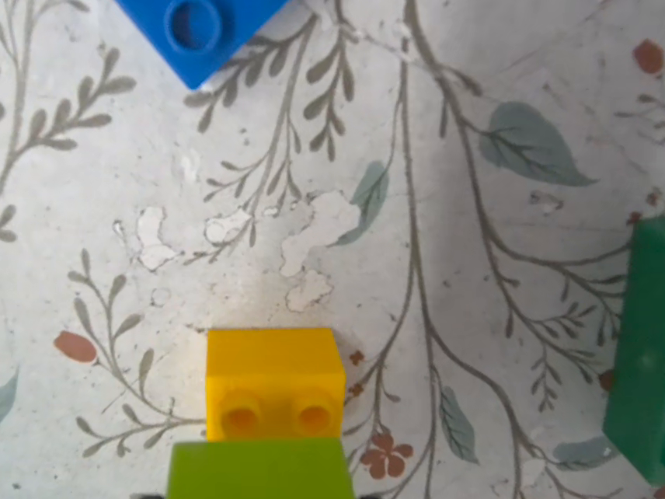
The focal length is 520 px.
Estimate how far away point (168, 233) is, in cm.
12.4
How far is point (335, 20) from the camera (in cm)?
11.0
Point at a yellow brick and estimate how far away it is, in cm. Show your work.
Pixel: (273, 380)
Edges: (206, 385), (345, 383)
Size in the image = sqrt((345 - 206)^2 + (385 - 383)^2) = 139 px
Physical size ≈ 3.2 cm
Distance from the camera = focal length * physical size / size in the image = 520 * 3.2 / 139 = 12.0 cm
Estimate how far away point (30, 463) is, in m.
0.144
